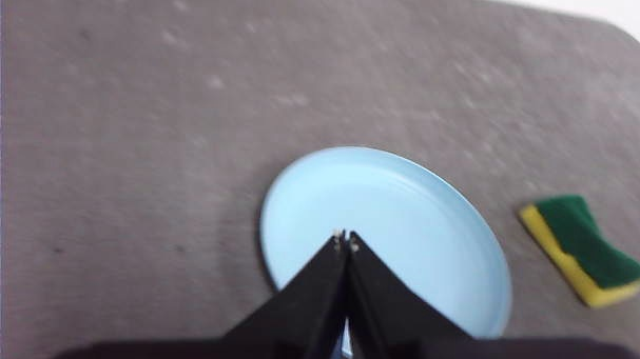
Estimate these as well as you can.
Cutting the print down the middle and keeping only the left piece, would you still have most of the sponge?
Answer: no
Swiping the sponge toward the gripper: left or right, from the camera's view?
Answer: left
